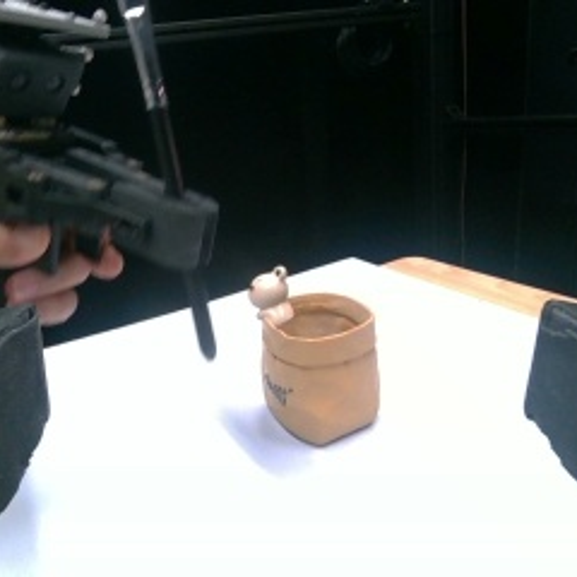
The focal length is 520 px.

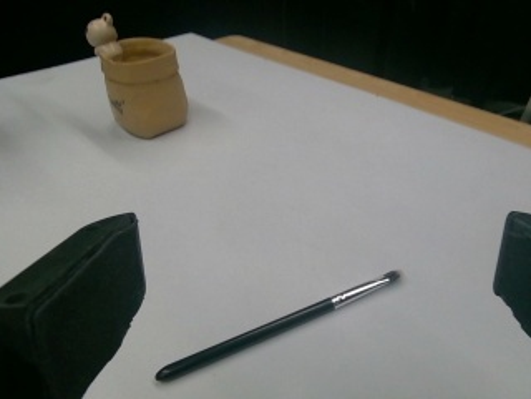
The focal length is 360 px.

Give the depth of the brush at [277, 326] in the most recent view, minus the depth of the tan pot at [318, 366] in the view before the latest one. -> -113 mm.
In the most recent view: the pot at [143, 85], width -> 72 mm.
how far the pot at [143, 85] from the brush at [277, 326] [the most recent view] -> 254 mm.
